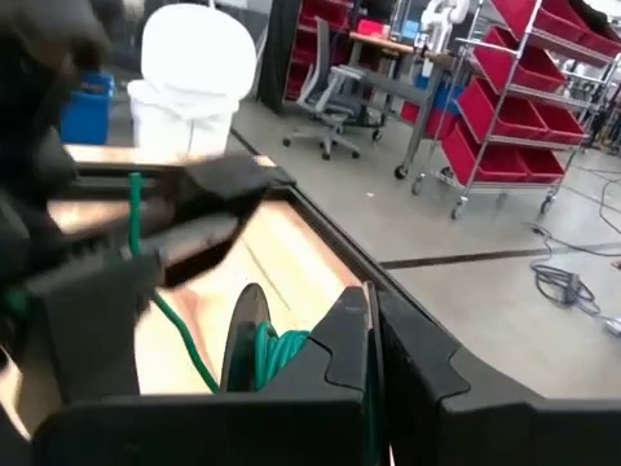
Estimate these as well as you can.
Is it more than 6 feet from the camera to the point at column 563, row 233? Return a boolean.

True

Where along the depth axis is the point at column 470, row 75, counting from the camera in feet? Round it. Spell it out.

Ten feet

Please report the distance between the lens and the point at column 484, row 38. Measure in feet. Round it. Spell it out.

Nine feet

Is it the point at column 261, row 310 or the point at column 387, row 104 that's farther from the camera?

The point at column 387, row 104

Range to the point at column 291, row 64 in feet? Round it. Spell it out.

Fourteen feet

How far is the point at column 563, row 233 away from the point at column 261, row 310 in feet? Round it. Spell it out.

Twelve feet

What's the camera's distance to the point at column 401, row 109 in feet? Round it. Spell it out.

Twelve feet

How far off is the point at column 470, row 75 from the point at column 291, row 64 in feet? Round it. Spell it out.

Six feet

